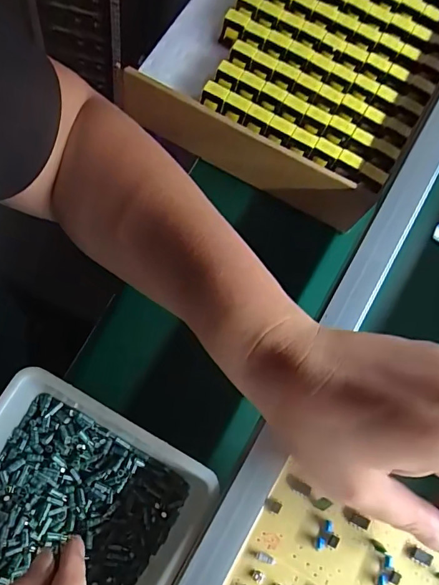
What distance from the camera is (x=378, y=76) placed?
430 mm

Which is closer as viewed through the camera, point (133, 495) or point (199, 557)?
point (199, 557)

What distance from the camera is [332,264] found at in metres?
0.43

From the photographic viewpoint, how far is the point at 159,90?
36.3 cm

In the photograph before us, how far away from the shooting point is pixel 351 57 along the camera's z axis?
1.428 feet

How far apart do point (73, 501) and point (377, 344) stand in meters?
0.21

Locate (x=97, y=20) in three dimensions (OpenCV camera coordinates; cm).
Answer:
(-22.7, -46.3, 81.2)

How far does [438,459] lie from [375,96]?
12.89 inches

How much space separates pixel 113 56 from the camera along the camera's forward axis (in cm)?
87.7

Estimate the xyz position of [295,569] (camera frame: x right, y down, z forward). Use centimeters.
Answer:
(4.3, 15.6, 22.3)

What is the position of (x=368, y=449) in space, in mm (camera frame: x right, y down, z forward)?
(62, 70, 187)

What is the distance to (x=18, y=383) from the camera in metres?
0.24

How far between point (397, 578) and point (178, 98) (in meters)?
0.36

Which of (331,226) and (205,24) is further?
(205,24)

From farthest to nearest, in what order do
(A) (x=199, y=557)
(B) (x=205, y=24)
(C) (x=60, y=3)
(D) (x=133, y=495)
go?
1. (C) (x=60, y=3)
2. (B) (x=205, y=24)
3. (D) (x=133, y=495)
4. (A) (x=199, y=557)

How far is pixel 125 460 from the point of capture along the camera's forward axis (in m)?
0.27

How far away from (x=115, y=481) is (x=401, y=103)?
380 millimetres

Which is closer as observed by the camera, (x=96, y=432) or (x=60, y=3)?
(x=96, y=432)

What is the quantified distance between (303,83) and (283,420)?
0.31 metres

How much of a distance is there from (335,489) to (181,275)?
0.443ft

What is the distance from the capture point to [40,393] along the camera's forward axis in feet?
0.88

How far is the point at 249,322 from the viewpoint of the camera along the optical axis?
215 millimetres

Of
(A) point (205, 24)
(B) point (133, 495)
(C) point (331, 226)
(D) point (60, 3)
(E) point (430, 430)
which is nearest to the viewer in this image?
(E) point (430, 430)
